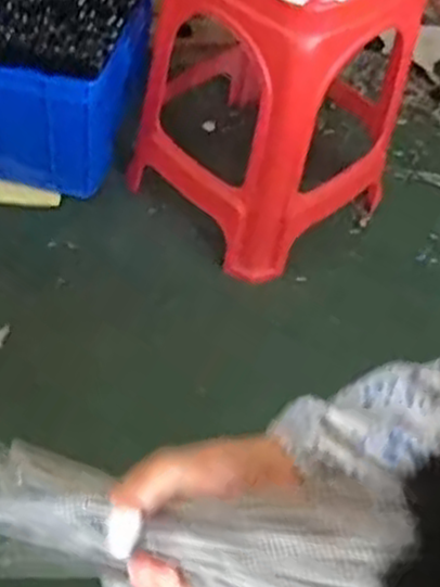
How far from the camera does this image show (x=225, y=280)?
4.283 ft

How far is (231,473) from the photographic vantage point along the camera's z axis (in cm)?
38.6

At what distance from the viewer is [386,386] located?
0.402 meters

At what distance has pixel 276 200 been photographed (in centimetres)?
131.3

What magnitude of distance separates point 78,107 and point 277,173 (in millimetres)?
321

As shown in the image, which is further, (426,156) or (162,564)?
(426,156)

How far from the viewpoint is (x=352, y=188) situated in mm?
1409

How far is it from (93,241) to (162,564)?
41.00 inches

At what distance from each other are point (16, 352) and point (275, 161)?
48.2 cm

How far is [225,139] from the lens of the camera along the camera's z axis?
5.237 feet

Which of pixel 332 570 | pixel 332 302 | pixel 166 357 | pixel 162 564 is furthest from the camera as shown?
pixel 332 302

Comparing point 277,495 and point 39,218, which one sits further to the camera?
point 39,218

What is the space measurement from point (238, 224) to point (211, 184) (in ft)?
0.248

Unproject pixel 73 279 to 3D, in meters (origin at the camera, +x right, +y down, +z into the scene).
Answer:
(-0.235, -0.022, 1.298)

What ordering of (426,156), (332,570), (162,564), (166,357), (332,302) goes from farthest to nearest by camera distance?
(426,156), (332,302), (166,357), (162,564), (332,570)

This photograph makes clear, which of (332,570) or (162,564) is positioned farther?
(162,564)

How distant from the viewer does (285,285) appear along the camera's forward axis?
4.436ft

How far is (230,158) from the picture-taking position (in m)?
1.605

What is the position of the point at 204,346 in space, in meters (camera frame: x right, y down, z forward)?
(-0.024, 0.082, 1.242)

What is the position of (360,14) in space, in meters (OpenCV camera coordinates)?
(0.174, -0.349, 1.144)

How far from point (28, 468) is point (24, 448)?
31mm

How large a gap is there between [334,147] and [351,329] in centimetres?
38.5

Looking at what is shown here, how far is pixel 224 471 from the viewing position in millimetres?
388
